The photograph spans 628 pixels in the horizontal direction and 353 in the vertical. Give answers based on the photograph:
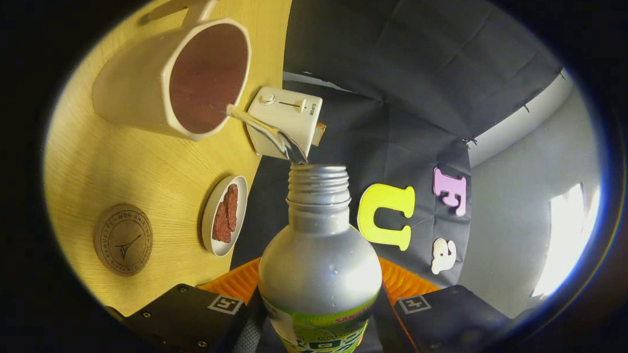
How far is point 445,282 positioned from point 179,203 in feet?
4.300

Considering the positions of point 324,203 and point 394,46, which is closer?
point 324,203

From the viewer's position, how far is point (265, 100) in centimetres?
39.5

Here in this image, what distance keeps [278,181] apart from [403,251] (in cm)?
66.8

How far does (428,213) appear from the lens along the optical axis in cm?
85.0

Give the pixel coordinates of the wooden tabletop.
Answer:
(115,162)

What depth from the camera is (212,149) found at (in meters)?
0.318

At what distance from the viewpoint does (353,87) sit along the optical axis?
927 mm

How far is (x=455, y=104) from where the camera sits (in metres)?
0.873

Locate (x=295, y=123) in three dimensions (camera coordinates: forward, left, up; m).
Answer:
(0.404, 0.041, 0.135)

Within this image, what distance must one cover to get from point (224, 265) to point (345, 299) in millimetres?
505

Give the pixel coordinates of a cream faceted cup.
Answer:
(173, 83)

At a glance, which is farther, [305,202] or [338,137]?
[338,137]

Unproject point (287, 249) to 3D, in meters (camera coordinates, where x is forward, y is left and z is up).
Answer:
(0.082, 0.013, -0.039)

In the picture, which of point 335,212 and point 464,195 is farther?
point 464,195

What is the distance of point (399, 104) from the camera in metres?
0.979

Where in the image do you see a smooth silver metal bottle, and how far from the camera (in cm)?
[318, 266], 7.3 cm

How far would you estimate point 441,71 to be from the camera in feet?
2.259

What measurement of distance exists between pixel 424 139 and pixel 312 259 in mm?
1198

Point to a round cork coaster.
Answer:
[123,240]

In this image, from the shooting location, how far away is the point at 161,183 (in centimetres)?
18.7
